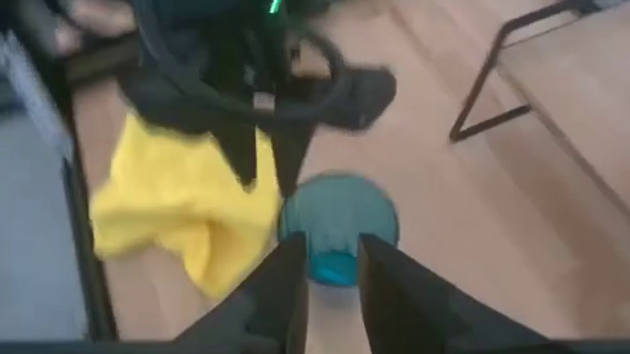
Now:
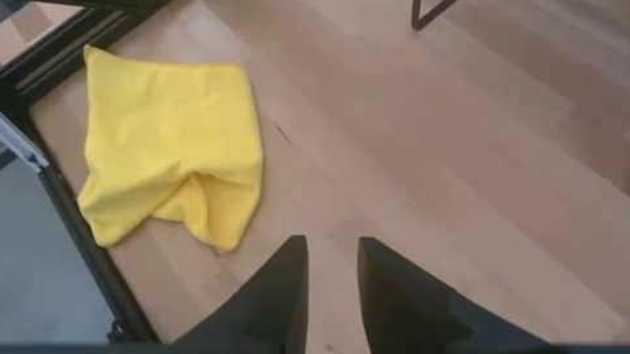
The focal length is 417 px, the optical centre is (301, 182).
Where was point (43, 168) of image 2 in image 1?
[66, 161]
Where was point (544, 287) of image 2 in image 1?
out of view
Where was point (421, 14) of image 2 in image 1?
[462, 128]
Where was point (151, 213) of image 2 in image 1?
[155, 239]
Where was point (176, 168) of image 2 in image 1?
[192, 204]
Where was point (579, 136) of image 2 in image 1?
[574, 294]
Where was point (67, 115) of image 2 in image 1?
[105, 117]
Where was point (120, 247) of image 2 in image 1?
[115, 260]
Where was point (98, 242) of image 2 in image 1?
[96, 249]
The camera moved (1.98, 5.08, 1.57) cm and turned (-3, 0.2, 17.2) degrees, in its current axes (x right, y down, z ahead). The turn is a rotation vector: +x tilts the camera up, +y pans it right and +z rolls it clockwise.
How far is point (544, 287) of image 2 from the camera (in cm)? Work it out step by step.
In image 1: out of view, so can't triangulate
Estimated depth: about 36.4 cm
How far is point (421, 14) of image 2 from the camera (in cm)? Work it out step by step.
In image 1: (462, 128)
Lens distortion: small
Corrected for the turn = (462, 128) rotated by (3, -0.2, -17.2) degrees = (435, 60)
Shift in y = 60 - 14 = 46 px
Pixels from centre = 60 - 182 = -122 px
Depth = (focal length * move down - pixels from centre * move ahead) / shift = (417 * 5.08 - (-122) * 1.57) / 46 = (2118.36 - (-191.54)) / 46 = 2309.9 / 46 = 50.2 cm
